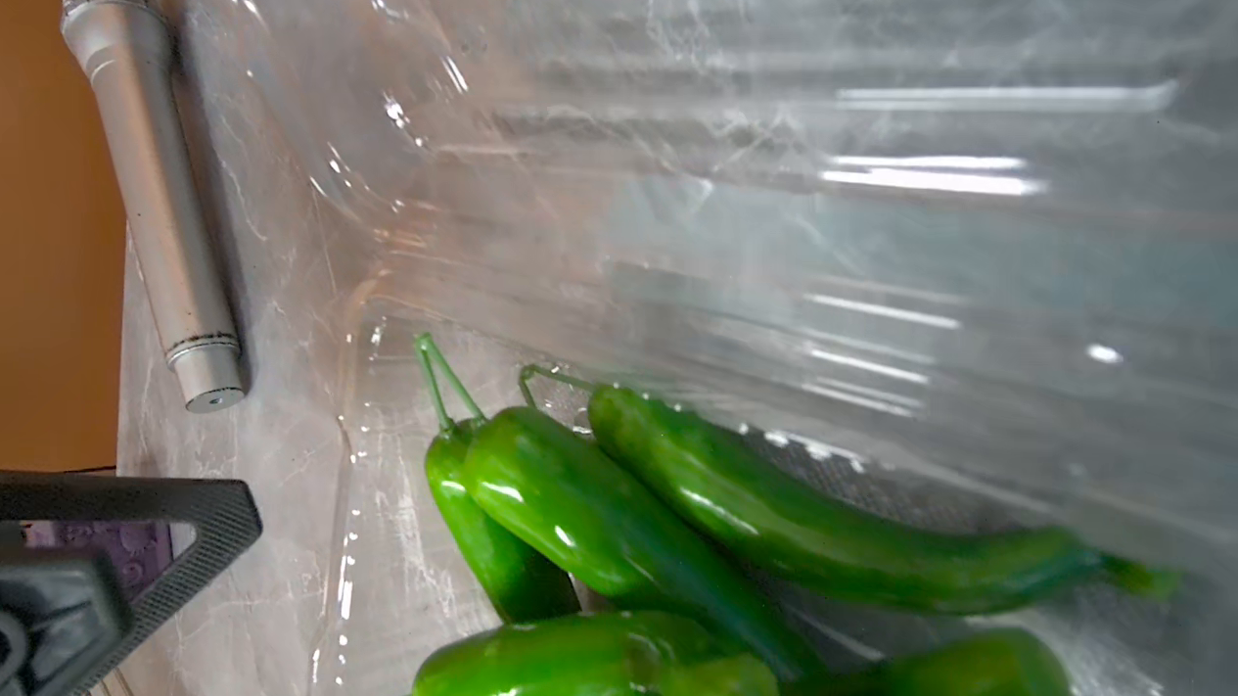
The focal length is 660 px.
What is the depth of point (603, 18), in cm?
17.4
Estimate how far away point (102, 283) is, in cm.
45.5
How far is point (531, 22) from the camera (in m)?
0.19
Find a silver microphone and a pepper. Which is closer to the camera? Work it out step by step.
Silver microphone: at (114, 27), depth ≈ 33.3 cm
Pepper: at (551, 487), depth ≈ 13.0 cm
Depths: 13.0 < 33.3
Answer: pepper
